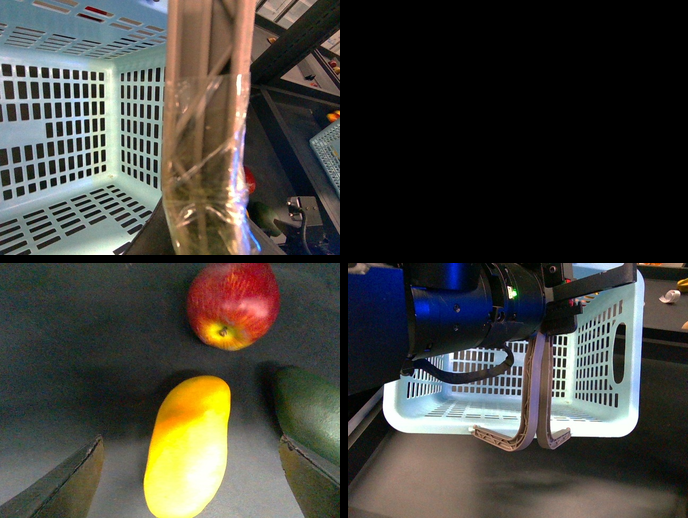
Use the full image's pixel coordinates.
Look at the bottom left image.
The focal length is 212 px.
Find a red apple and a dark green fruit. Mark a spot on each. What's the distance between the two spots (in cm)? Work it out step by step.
Red apple: at (234, 303), depth ~ 14.4 cm
Dark green fruit: at (308, 409), depth ~ 15.7 cm
Offset in the image plane ~ 9.5 cm
Depth offset = 15.7 - 14.4 = 1.3 cm
Distance = sqrt(offset in the image plane**2 + depth offset**2) = sqrt(9.5**2 + 1.3**2) = 9.6 cm
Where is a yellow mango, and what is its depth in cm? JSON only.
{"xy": [188, 446], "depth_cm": 13.8}
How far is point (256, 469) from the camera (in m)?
0.189
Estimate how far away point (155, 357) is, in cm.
19.8
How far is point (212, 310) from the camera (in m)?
0.152
